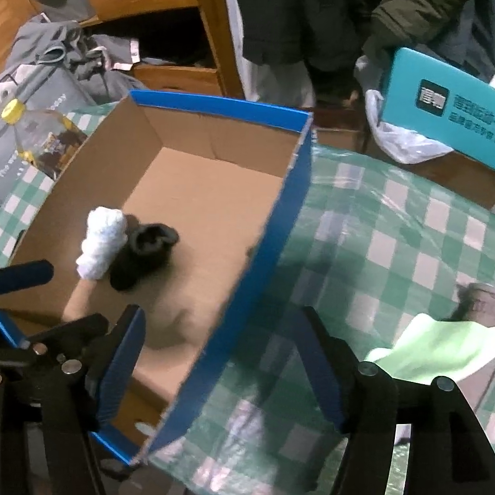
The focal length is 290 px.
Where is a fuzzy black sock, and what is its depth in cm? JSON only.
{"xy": [146, 250], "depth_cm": 29.9}
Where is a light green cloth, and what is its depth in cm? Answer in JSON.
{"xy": [432, 348], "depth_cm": 19.7}
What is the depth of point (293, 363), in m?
0.238
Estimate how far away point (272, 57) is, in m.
0.451
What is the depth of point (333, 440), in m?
0.204
